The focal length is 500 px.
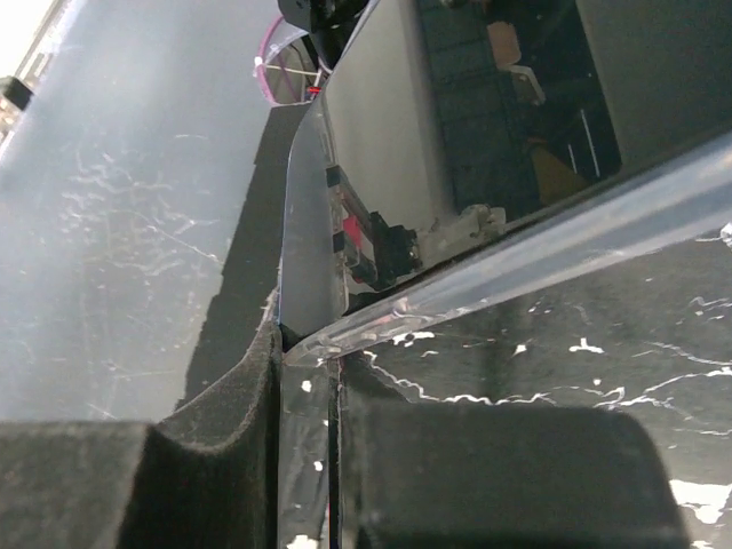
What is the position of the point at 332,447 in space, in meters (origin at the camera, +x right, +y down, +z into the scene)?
(-0.020, 0.104, 0.296)

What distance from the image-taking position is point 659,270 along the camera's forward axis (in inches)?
11.42

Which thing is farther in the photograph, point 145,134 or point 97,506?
point 145,134

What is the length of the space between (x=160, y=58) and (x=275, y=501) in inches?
22.64

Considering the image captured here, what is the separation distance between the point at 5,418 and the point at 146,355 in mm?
141

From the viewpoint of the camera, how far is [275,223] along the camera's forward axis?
1.273ft

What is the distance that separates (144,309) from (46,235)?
0.580 feet

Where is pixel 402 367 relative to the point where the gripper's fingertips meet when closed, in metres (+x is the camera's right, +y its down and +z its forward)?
(0.038, 0.038, 0.160)

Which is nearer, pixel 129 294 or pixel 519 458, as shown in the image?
pixel 519 458

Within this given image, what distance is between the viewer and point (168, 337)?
37.0 centimetres

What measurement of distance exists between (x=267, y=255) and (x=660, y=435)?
272mm

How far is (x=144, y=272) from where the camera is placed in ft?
1.337

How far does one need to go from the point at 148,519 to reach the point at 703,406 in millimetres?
288

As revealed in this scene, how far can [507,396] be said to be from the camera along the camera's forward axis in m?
0.284

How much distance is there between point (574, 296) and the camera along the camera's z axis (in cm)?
29.7

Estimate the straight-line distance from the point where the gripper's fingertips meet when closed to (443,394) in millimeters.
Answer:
166

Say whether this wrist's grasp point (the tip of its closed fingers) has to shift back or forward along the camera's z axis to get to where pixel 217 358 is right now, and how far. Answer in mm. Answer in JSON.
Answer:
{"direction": "forward", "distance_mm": 200}

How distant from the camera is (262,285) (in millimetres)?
366

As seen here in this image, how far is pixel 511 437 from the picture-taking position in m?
0.033

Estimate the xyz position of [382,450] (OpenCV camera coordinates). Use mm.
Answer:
(1, 13, 37)

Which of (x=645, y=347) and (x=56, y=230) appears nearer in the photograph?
(x=645, y=347)

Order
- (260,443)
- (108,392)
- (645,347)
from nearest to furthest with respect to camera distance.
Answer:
(260,443) < (645,347) < (108,392)

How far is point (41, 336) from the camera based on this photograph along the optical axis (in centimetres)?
41.4

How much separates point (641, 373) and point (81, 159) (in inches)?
21.24

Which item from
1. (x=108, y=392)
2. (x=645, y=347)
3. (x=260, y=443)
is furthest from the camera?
(x=108, y=392)

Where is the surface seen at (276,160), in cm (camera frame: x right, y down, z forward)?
(-7.6, -9.7, 41.8)

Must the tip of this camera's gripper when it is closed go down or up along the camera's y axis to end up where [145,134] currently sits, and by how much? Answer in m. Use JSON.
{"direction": "up", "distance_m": 0.162}
